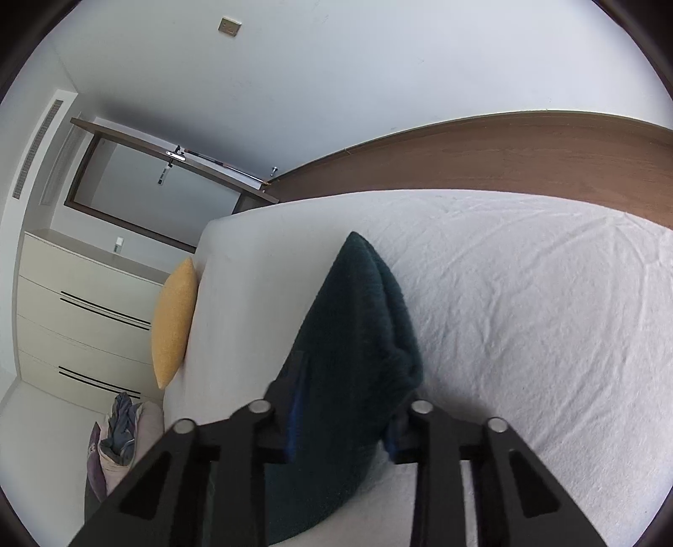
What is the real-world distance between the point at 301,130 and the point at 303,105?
230mm

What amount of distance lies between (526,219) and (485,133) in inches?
36.11

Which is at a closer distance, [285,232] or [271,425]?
[271,425]

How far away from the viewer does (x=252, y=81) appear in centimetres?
89.4

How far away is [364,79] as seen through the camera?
2.502 feet

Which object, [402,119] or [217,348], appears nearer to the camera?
[217,348]

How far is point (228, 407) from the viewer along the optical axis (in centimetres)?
33.9

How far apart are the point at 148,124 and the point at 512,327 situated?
247.1 cm

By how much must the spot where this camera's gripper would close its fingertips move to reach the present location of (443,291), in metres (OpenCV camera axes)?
(0.058, -0.036, 0.007)

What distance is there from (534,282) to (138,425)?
1714 mm

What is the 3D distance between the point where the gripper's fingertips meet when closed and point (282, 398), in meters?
0.050

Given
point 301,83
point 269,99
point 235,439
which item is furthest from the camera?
point 269,99

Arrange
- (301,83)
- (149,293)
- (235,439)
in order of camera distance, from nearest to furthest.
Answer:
(235,439)
(301,83)
(149,293)

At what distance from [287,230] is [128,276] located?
2.154 meters

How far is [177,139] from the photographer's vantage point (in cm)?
160.3

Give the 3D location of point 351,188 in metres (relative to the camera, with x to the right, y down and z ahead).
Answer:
(0.069, -0.549, 1.310)

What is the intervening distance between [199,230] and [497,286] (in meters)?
3.400

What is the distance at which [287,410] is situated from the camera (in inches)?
3.05

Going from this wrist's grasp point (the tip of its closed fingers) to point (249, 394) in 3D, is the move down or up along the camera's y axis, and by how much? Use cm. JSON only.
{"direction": "down", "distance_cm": 8.9}

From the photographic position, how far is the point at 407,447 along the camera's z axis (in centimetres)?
6.5

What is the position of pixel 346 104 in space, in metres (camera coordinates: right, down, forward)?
(0.039, -0.843, 0.949)

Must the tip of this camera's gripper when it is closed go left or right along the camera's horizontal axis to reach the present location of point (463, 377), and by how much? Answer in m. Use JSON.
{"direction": "right", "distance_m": 0.061}

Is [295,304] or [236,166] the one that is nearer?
[295,304]

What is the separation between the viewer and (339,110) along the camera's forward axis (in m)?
1.006

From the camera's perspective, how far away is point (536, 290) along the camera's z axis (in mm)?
95

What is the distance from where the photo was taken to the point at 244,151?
1696mm

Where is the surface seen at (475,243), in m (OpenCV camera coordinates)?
(0.076, -0.026, 0.128)
